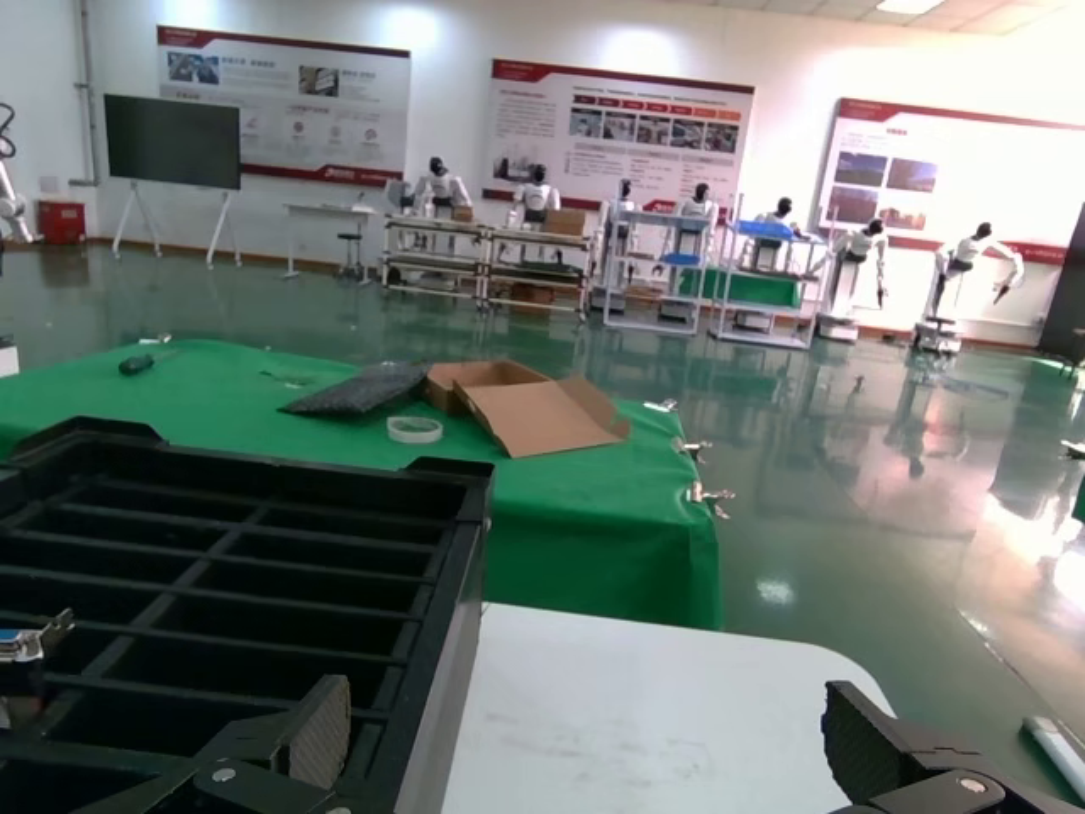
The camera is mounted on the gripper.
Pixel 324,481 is 0.148 metres above the tabletop.
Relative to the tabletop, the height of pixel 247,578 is 0.121 metres.
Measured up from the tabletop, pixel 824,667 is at 0.000 metres.
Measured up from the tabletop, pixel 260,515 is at 0.130 metres.
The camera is 0.354 metres above the tabletop.
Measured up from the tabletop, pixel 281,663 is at 0.121 metres.
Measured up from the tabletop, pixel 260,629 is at 0.115 metres.
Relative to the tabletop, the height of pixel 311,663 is 0.124 metres.
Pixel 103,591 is 0.125 metres above the tabletop.
